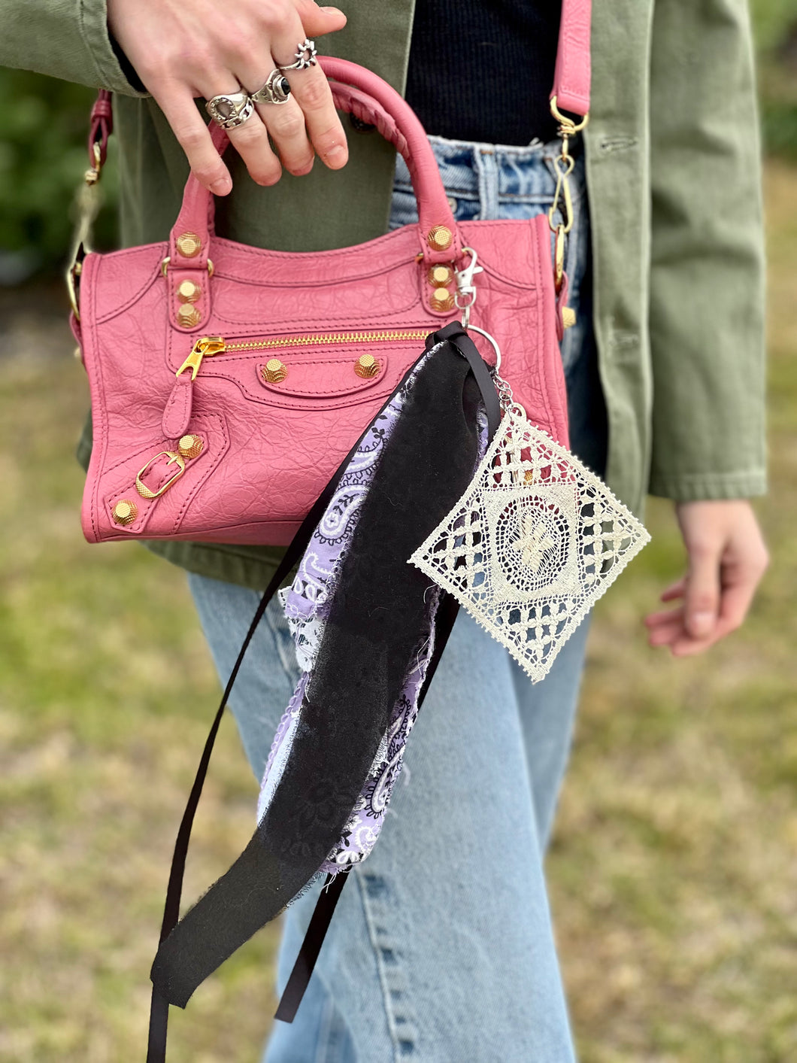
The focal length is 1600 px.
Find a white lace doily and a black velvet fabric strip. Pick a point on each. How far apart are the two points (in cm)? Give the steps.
White lace doily: at (531, 545), depth ~ 76.8 cm
Black velvet fabric strip: at (343, 675), depth ~ 77.0 cm
Gap across the image ~ 11.0 cm
Depth gap = 77.0 - 76.8 = 0.2 cm
Distance = sqrt(gap across the image**2 + depth gap**2) = sqrt(11.0**2 + 0.2**2) = 11.0 cm
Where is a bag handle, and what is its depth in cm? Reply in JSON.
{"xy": [388, 123], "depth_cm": 80.8}
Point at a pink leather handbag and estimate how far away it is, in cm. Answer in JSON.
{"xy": [295, 336], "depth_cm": 82.3}
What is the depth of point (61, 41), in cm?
78.8
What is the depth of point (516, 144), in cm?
88.3
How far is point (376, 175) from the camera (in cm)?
85.0
